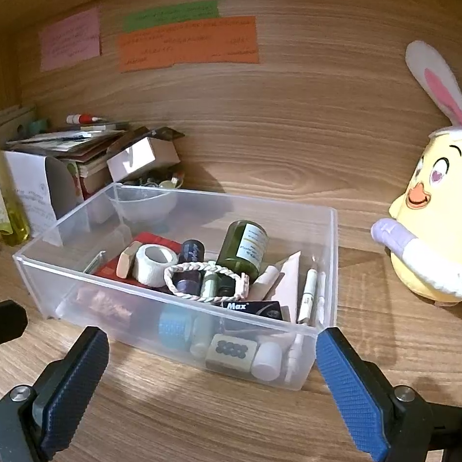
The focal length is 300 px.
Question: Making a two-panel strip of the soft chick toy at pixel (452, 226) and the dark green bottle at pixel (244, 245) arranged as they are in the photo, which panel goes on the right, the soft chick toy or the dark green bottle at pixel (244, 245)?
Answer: The soft chick toy

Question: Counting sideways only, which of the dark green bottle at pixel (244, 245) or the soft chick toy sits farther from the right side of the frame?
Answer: The dark green bottle

